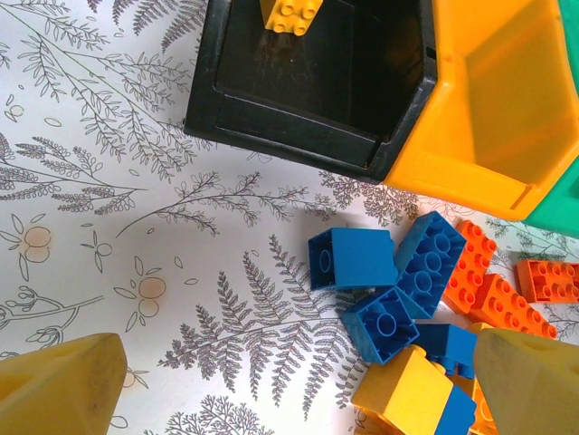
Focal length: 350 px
If you sort the red-orange lego at pixel column 545, row 281 and the yellow-orange lego at pixel column 284, row 15 by negative x ascending, which is at index 0, the yellow-orange lego at pixel column 284, row 15 or the red-orange lego at pixel column 545, row 281?
=> the red-orange lego
If the red-orange lego at pixel column 545, row 281 were slid left in the camera's view with the gripper held still, would the two get closer?
=> yes
If the yellow-orange bin at pixel column 493, row 140 were pushed a little toward the left edge of the frame, would it get farther from the centre?
=> no
